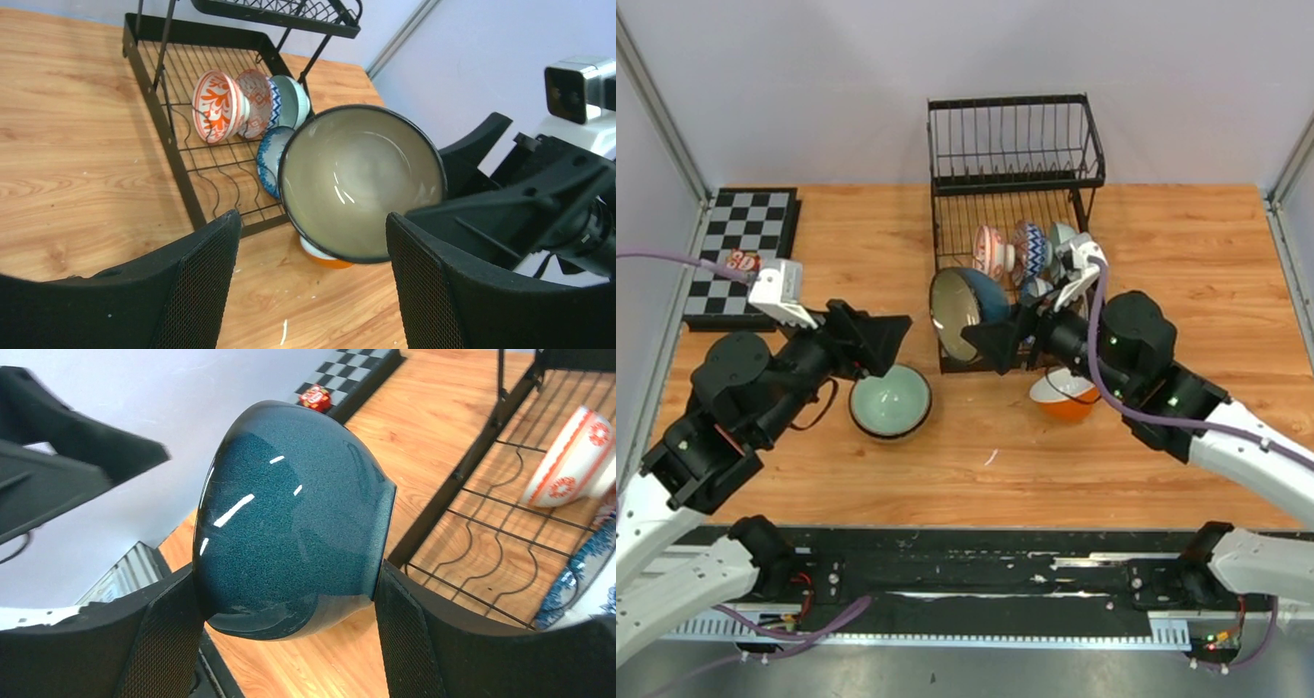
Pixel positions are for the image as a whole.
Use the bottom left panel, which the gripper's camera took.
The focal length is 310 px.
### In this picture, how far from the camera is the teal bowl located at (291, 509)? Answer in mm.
109

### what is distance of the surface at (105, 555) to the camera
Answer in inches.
27

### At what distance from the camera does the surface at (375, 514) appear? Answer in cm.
13

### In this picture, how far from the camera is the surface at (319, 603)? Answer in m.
0.12

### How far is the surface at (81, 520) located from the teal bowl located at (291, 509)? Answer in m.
0.69

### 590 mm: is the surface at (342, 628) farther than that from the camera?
No

